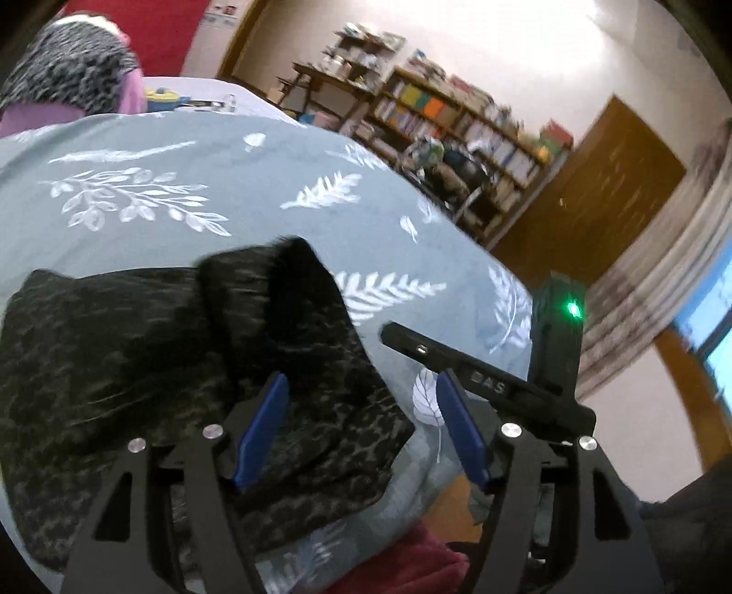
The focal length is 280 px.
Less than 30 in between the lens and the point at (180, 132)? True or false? true
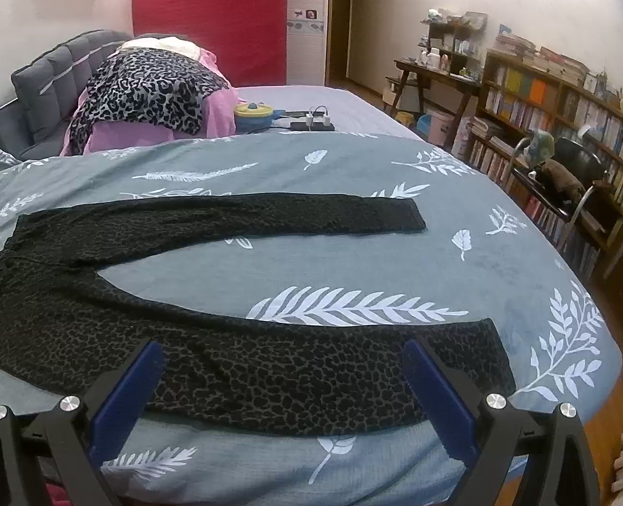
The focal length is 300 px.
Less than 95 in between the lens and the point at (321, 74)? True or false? false
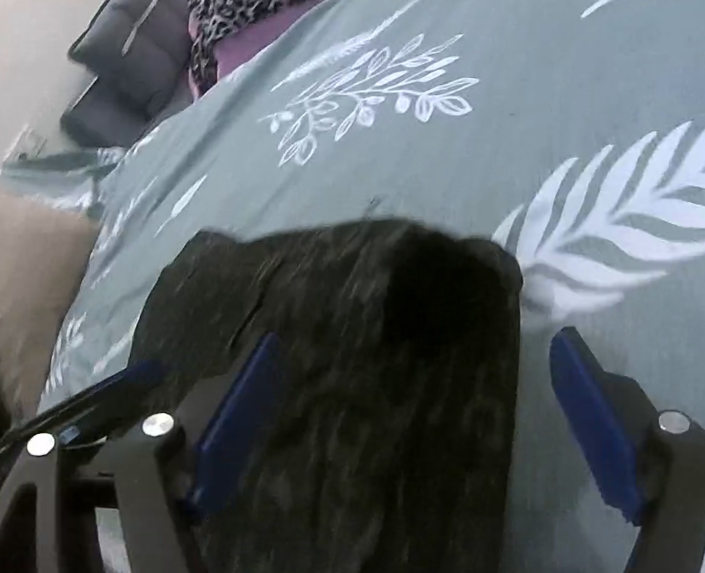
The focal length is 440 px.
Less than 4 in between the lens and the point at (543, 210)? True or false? false
